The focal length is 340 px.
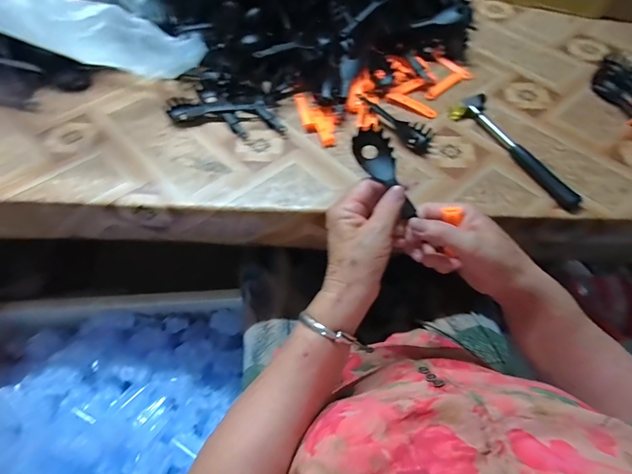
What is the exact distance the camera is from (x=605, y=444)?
23.5 cm

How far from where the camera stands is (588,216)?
0.413 m

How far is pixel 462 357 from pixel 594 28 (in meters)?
0.627

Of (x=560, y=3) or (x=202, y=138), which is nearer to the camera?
(x=202, y=138)

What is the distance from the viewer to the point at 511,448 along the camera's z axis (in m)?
0.240

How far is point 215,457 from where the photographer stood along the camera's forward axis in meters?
0.269

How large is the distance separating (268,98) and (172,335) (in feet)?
1.610

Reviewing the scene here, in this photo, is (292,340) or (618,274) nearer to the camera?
(292,340)

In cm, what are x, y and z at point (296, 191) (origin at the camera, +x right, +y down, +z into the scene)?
(-2.5, -5.8, 43.3)

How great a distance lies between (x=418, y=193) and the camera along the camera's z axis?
17.15 inches

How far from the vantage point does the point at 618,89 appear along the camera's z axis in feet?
1.751

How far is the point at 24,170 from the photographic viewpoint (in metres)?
0.442

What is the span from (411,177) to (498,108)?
208 mm

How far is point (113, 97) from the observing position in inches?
20.64

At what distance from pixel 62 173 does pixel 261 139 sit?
0.870 feet

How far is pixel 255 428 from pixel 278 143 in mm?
351

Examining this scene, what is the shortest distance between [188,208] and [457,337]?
410mm

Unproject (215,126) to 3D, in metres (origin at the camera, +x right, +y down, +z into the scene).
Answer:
(-0.145, -0.159, 0.488)

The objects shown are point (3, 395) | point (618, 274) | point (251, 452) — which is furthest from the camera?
point (618, 274)

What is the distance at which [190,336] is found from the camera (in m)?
0.701

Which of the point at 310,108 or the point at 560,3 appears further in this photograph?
the point at 560,3

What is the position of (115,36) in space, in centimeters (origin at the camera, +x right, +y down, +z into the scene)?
(-25.7, -25.8, 43.4)

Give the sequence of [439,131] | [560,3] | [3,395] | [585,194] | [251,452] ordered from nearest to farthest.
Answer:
[251,452], [585,194], [439,131], [3,395], [560,3]
